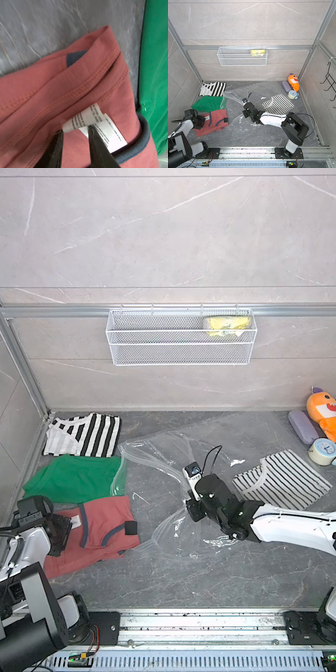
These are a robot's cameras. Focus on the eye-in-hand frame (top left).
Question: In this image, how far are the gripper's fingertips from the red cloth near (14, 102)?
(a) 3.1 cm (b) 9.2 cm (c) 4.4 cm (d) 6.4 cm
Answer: d

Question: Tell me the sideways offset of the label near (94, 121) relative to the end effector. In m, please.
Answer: Right: 0.016 m

